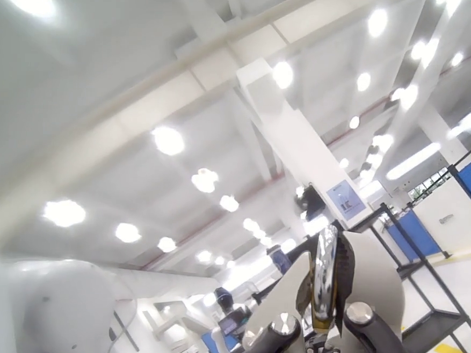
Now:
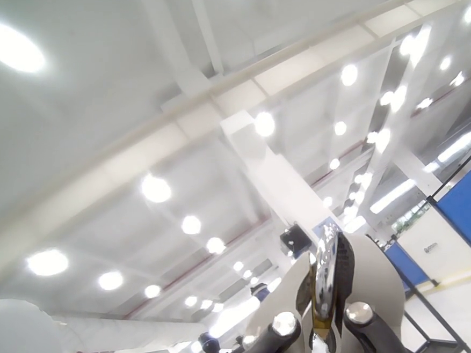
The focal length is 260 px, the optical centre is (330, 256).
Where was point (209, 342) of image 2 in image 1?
[223, 296]
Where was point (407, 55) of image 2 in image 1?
[443, 3]
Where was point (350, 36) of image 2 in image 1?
out of view
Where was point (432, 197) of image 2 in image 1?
[453, 166]
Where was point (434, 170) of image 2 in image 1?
[460, 135]
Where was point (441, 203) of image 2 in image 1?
[462, 173]
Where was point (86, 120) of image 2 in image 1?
[100, 66]
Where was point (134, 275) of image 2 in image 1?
[149, 228]
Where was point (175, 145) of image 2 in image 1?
[189, 95]
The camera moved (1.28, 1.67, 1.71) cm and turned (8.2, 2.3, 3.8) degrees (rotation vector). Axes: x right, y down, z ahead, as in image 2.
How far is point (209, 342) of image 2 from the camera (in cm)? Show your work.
Same point in image 1: (223, 296)
Lens distortion: small
Corrected for the turn = (223, 296) rotated by (-8.2, -2.3, -3.8) degrees = (211, 344)
Shift in x = 211 - 209 = 2 px, too small to triangulate
Depth ≈ 250.9 cm
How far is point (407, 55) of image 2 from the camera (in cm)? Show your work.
Same point in image 1: (443, 3)
Lens distortion: too large to triangulate
Depth ≈ 392.2 cm
